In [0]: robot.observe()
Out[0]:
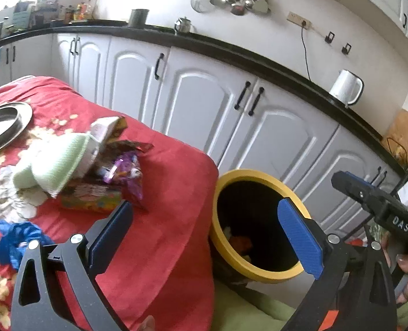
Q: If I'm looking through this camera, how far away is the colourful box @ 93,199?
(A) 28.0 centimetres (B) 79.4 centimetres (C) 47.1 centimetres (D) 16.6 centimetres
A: D
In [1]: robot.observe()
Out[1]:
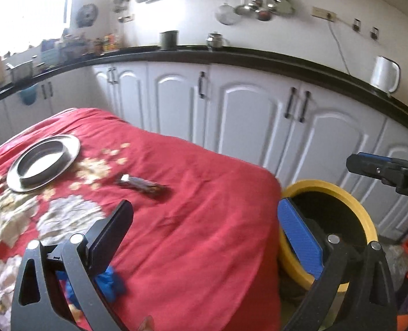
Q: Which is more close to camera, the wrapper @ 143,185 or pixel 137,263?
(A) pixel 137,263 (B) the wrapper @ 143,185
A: A
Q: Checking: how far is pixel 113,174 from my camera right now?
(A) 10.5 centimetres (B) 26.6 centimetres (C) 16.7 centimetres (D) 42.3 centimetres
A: B
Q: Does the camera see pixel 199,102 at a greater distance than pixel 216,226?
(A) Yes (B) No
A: A
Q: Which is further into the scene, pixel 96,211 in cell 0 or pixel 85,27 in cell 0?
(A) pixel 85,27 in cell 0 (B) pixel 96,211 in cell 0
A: A
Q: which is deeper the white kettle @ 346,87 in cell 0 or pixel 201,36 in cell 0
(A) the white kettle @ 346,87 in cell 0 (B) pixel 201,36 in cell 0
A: B
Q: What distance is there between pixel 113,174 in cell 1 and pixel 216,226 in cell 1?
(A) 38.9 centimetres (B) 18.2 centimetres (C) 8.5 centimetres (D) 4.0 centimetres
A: B
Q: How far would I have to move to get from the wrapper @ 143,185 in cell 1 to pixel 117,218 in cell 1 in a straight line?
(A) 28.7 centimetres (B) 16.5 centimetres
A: B
